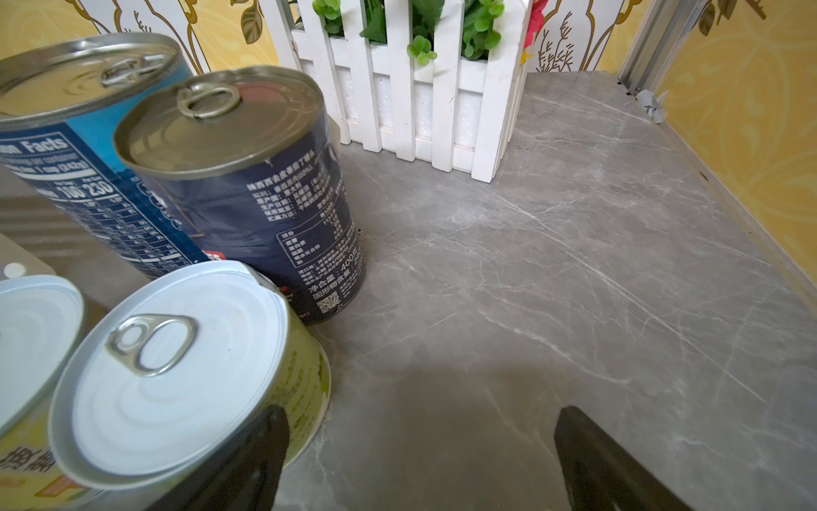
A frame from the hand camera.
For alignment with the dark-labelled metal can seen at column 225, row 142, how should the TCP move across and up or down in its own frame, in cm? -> The gripper should go 6.9 cm left and 7.6 cm up.
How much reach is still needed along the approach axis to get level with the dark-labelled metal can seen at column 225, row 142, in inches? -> 1.8 in from the fingertips.
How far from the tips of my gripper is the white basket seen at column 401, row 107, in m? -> Close to 0.220 m.
